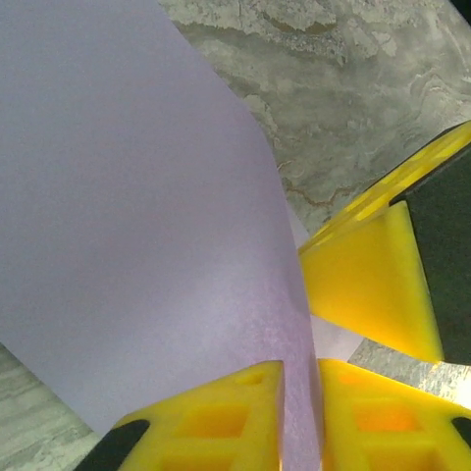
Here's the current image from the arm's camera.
<question>Could you tell me how far to the left or right the sheet at (122, 195) is from the fingers? Reply in plain English.</question>
<answer>The arm's lateral step to align the jaws with the sheet at (122, 195) is 2.2 in to the left.</answer>
<question>how far forward must the claw go to be level with the sheet at (122, 195)
Reply in plain English.</question>
<answer>In the gripper's forward direction, the gap from the tips to the sheet at (122, 195) measures 1.7 in.</answer>
<question>Where is the sheet at (122, 195) vertically relative to where my hand is pointing, in the wrist camera image? Reply in plain English.</question>
<answer>In the end effector frame, the vertical misalignment between the approach axis and the sheet at (122, 195) is 1.2 in up.</answer>
